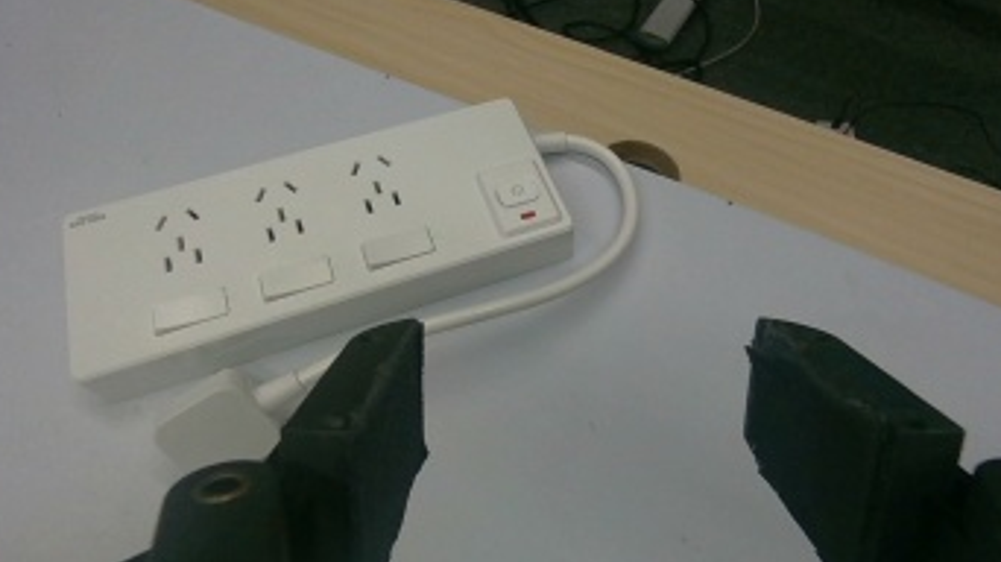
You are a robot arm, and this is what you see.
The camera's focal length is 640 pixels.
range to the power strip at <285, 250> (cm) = 27.4
